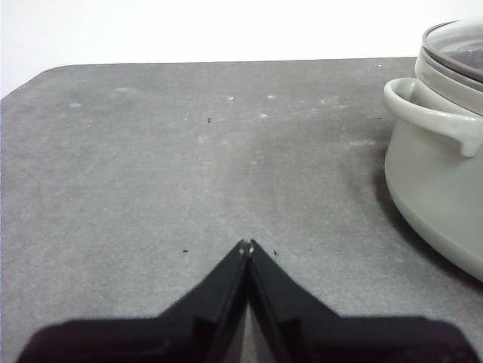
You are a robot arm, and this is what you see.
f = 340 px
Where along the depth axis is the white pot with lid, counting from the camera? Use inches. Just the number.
9.0
